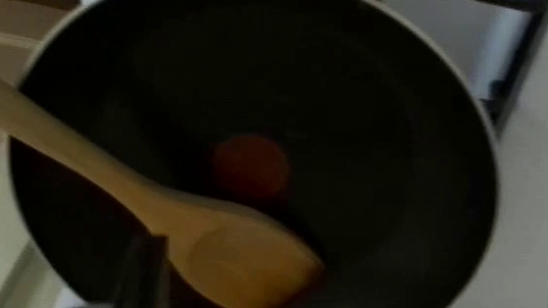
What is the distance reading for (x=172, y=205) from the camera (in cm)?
40.1

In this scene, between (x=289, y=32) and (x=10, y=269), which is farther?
(x=10, y=269)

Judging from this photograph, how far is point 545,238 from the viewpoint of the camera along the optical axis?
47.3cm

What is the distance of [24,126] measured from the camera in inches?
13.95

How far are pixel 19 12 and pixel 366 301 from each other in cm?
112.1

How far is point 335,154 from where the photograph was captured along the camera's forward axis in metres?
0.412

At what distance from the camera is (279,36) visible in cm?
37.0

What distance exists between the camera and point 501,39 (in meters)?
0.414

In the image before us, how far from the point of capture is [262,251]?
1.430 ft

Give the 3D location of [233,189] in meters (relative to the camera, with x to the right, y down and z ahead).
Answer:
(-0.024, 0.022, 0.429)

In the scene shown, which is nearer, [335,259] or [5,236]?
[335,259]

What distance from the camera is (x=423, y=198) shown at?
418 mm

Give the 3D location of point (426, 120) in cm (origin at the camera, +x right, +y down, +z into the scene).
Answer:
(7.9, -1.7, 38.4)

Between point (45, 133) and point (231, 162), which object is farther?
point (231, 162)

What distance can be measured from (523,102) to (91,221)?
26.0cm

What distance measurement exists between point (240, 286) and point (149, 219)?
0.083 m

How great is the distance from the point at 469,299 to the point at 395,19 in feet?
0.852
